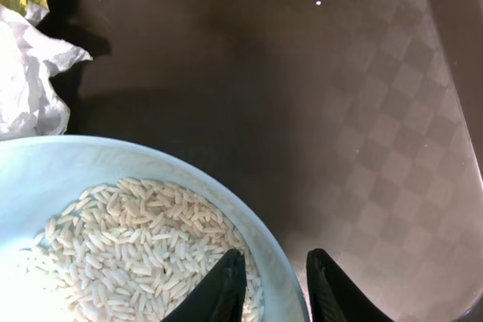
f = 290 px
To bring the fingertips to the rice at pixel [140, 237], the gripper must move 4.7 centimeters left, 0.2 centimeters up and 1.0 centimeters forward.
Distance from the fingertips to the light-blue bowl at pixel [41, 169]: 8.0 centimeters.
